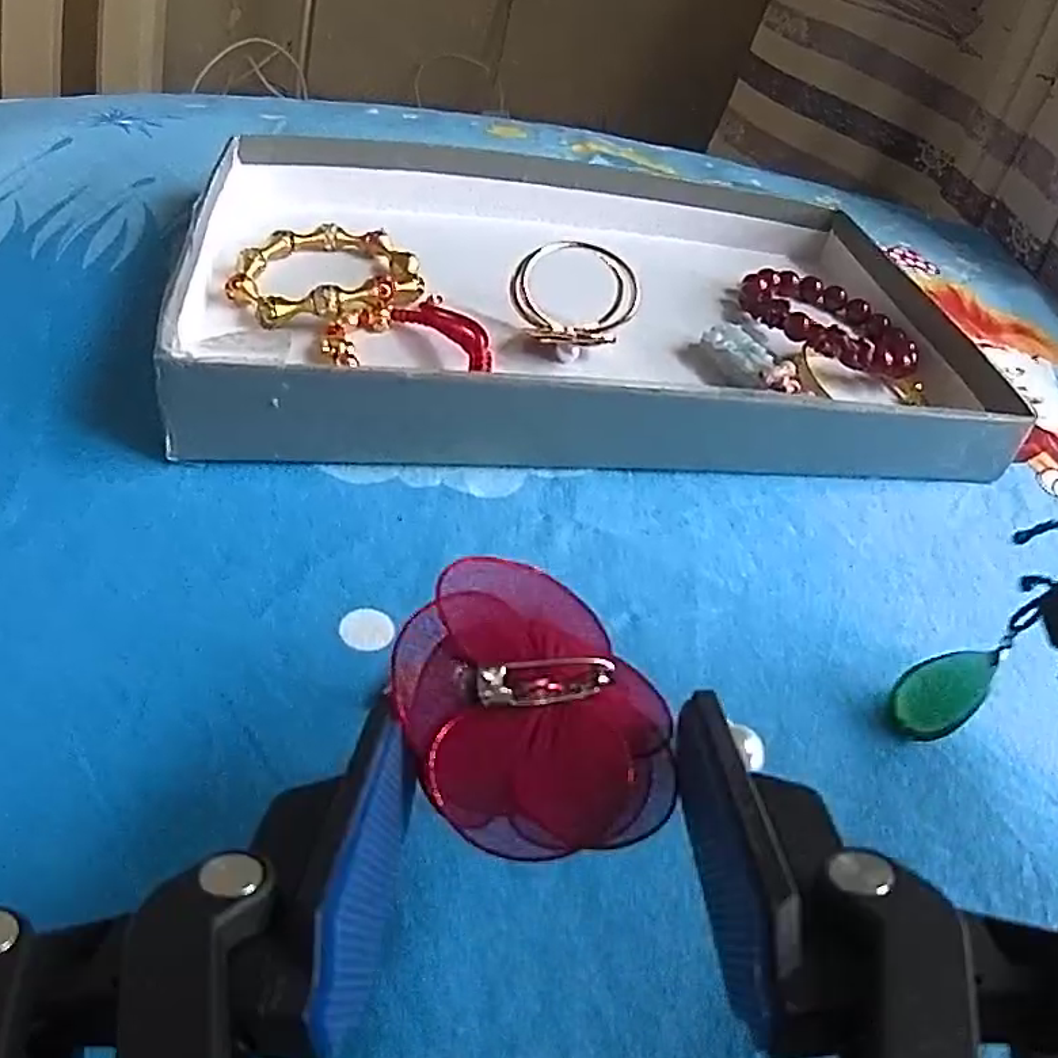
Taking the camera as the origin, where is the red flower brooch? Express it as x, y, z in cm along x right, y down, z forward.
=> -0.1, 3.3, 11.5
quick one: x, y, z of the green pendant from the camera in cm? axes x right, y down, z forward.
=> 9.8, 4.5, 18.6
